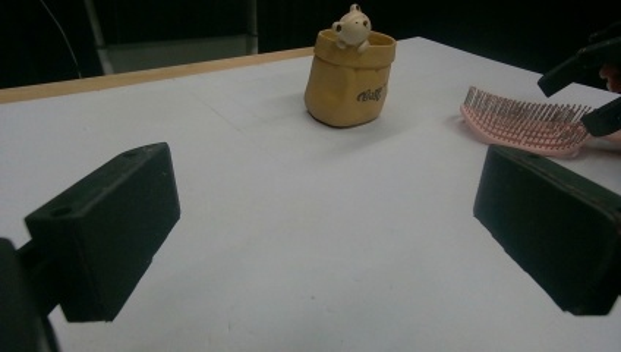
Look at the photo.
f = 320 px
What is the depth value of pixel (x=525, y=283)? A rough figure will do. Approx. 18 cm
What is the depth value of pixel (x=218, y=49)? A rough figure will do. Approx. 174 cm
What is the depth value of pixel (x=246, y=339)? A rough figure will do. Approx. 14 cm
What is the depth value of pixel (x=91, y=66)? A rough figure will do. Approx. 140 cm
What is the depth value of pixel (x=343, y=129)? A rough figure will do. Approx. 31 cm
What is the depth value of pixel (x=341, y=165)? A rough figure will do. Approx. 26 cm
